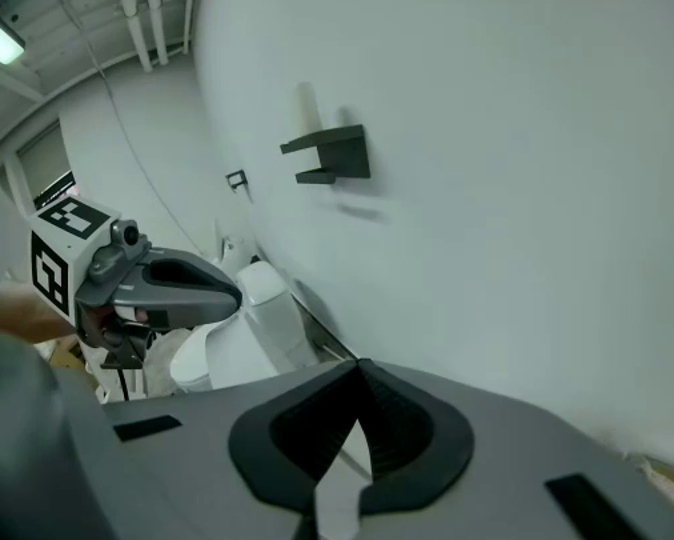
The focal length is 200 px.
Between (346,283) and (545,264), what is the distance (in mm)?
557

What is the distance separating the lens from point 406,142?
25.6 centimetres

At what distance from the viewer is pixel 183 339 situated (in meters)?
1.616

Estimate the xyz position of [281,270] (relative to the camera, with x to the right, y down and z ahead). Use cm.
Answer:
(-44.0, 0.2, 159.0)

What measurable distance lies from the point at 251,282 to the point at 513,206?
3.006 feet

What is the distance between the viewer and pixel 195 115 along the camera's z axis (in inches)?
62.09

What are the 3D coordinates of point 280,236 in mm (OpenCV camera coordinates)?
(-320, -185, 1115)

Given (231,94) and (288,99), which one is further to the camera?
(231,94)

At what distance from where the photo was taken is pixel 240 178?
4.109 feet

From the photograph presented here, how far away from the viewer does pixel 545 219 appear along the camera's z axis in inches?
6.05

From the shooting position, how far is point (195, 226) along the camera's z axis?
2.030 m

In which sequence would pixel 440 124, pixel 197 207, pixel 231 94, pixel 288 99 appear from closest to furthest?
1. pixel 440 124
2. pixel 288 99
3. pixel 231 94
4. pixel 197 207

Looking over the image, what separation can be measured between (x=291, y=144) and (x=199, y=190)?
2.221m

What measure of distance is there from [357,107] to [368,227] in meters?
0.242

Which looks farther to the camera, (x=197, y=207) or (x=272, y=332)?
(x=197, y=207)

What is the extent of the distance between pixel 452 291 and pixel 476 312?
0.057 meters

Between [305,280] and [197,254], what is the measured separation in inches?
71.01

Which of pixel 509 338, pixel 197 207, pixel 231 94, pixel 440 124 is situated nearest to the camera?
pixel 440 124

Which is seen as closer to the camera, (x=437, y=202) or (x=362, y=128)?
(x=437, y=202)

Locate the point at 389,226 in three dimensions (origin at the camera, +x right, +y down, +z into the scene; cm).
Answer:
(10.2, -8.6, 37.9)

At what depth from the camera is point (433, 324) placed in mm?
411

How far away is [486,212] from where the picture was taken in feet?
0.699

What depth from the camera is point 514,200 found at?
0.576 ft
